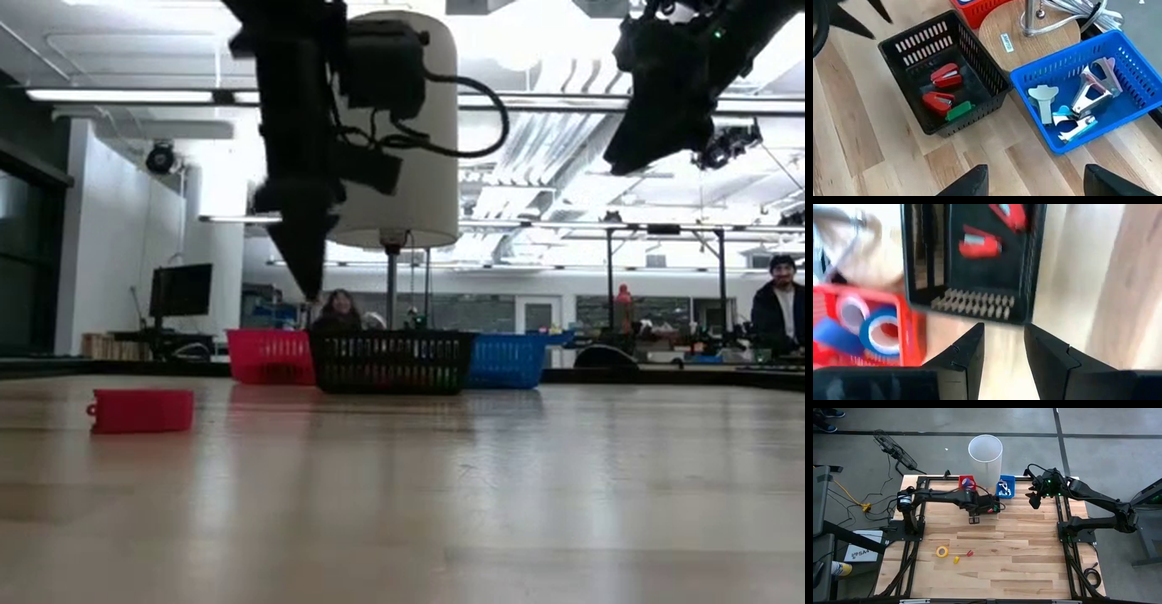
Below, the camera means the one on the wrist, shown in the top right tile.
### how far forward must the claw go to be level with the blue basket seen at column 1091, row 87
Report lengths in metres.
0.266 m

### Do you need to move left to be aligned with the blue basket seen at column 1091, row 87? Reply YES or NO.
NO

